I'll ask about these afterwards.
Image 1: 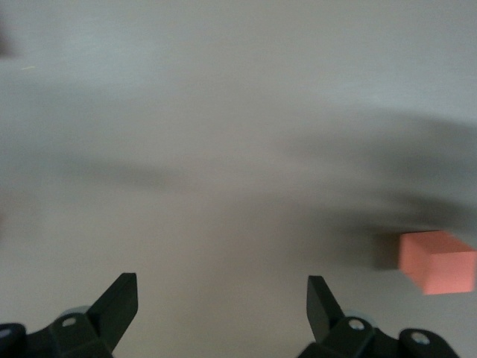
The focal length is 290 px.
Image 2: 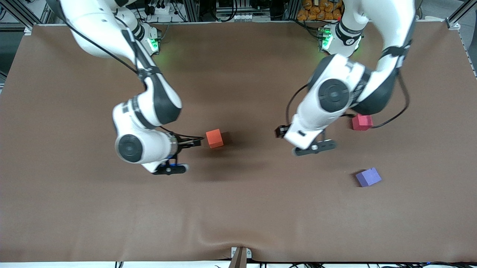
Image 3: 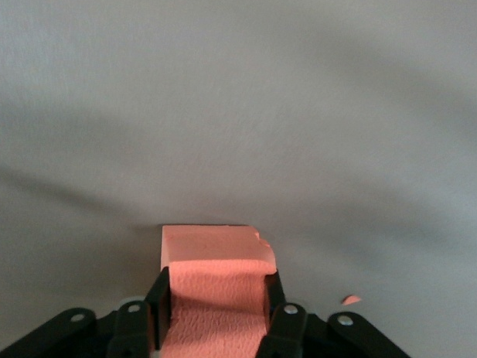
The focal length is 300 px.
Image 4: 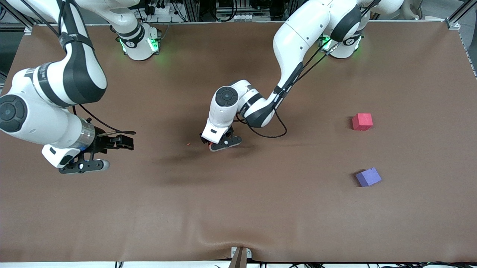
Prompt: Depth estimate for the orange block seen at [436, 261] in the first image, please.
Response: ~351 millimetres

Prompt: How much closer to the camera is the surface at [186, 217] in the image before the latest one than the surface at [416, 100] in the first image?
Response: 172 millimetres

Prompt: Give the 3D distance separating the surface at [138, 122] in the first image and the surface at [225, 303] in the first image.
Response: ~296 millimetres

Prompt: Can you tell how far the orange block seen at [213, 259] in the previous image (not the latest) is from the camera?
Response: ~142 millimetres

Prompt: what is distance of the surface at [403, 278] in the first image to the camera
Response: ~435 millimetres

